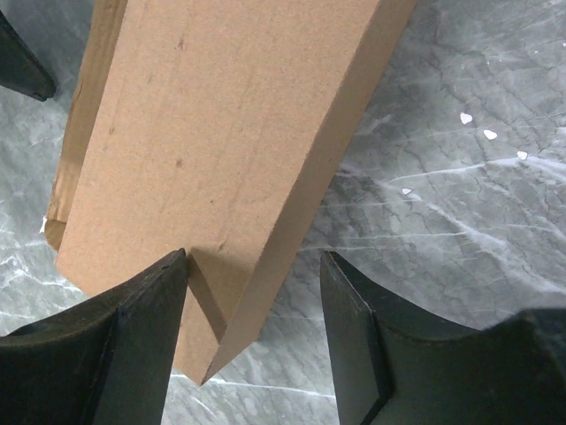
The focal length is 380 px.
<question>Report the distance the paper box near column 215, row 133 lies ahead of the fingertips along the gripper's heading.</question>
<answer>27 mm</answer>
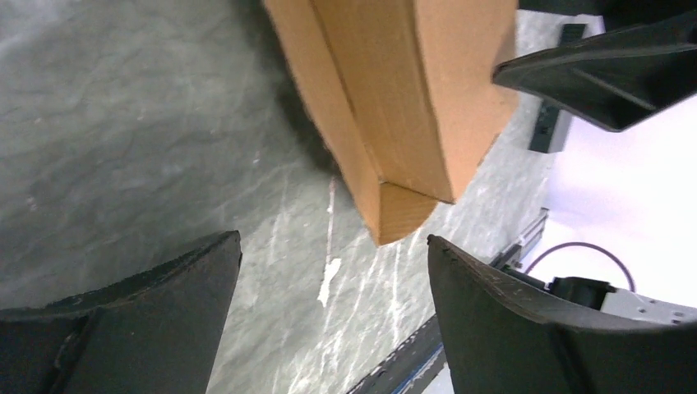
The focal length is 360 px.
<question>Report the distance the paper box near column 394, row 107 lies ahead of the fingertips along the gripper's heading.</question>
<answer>54 mm</answer>
